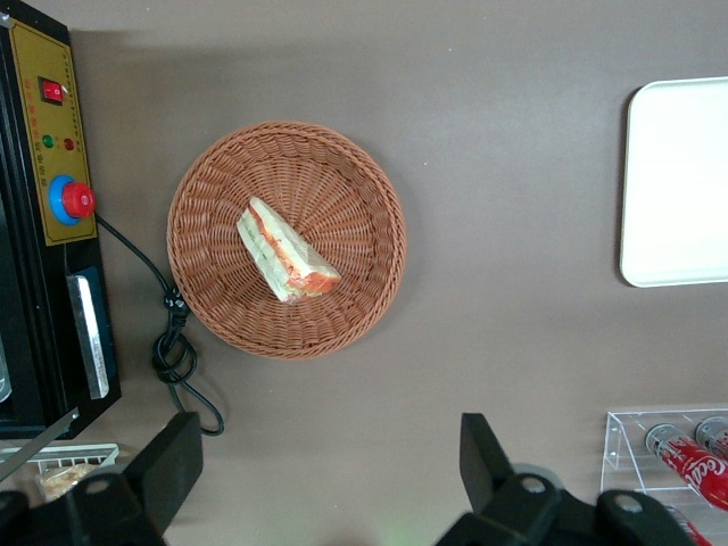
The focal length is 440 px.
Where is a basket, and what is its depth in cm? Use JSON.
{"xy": [327, 188], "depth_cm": 56.3}
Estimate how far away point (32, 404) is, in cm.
48.9
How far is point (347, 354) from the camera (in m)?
0.627
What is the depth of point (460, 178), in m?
0.580
